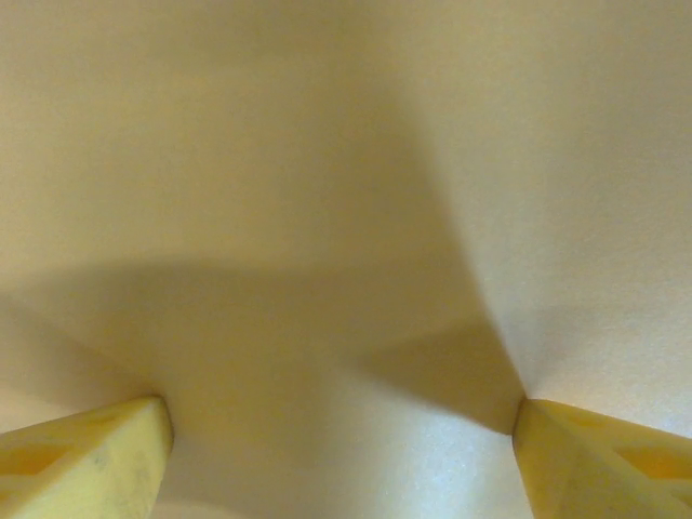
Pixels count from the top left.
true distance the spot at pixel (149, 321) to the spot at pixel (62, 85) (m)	0.043
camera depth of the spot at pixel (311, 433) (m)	0.095
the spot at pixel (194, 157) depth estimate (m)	0.069
